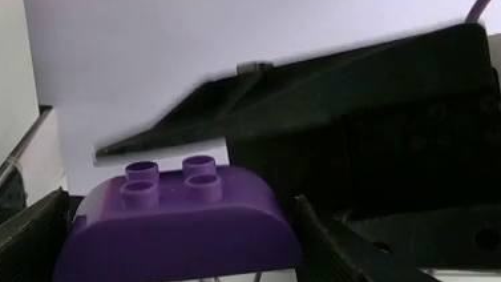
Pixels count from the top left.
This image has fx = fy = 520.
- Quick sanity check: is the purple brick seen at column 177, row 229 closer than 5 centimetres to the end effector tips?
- Yes.
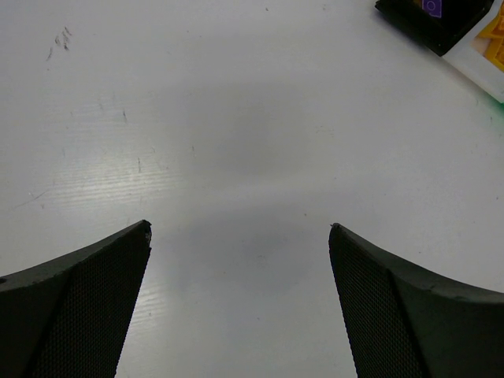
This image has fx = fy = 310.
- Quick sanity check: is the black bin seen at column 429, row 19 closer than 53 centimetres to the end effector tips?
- Yes.
